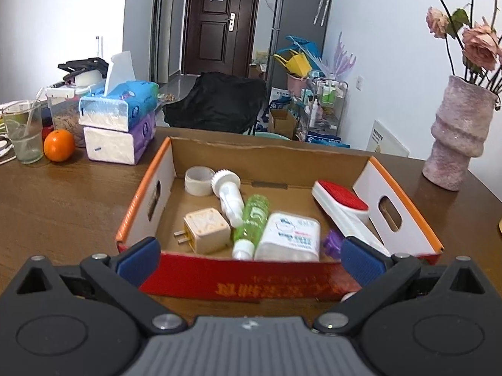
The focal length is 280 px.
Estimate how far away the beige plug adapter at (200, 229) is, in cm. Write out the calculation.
Actual size ≈ 5.2 cm
Edge pixels: (192, 212), (212, 252)
Size in the image = √((212 - 192)² + (252 - 212)²) = 45 px
Depth = focal length × actual size / size in the image = 280 × 5.2 / 45 = 32.4 cm
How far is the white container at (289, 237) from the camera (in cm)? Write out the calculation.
Actual size ≈ 6.4 cm
Edge pixels: (261, 236), (320, 238)
Size in the image = √((320 - 261)² + (238 - 236)²) = 59 px
Depth = focal length × actual size / size in the image = 280 × 6.4 / 59 = 30.4 cm
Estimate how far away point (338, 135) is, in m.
2.10
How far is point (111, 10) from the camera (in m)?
2.14
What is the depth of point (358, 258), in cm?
11.6
